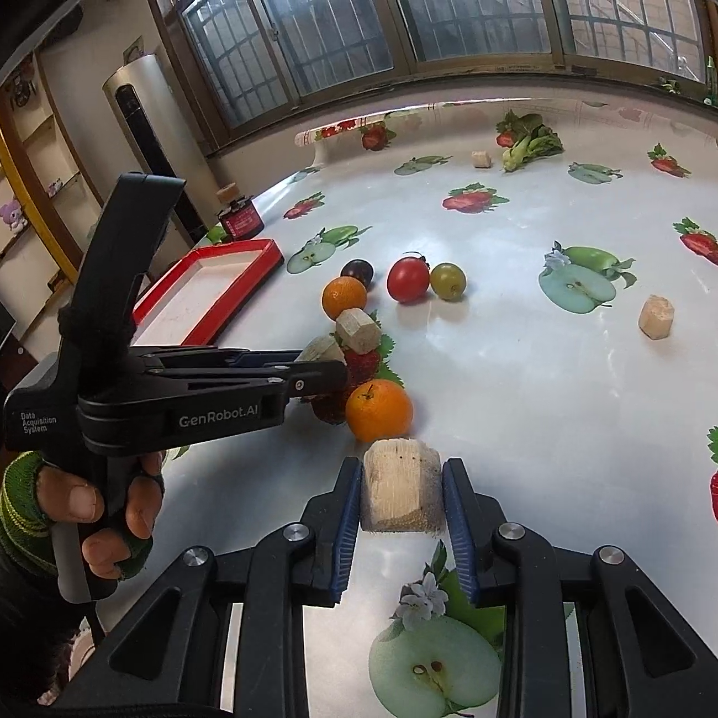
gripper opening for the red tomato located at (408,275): 30 millimeters
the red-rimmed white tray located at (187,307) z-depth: 358 millimeters
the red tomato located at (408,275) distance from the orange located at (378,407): 110 millimeters
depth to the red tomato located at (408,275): 232 millimeters
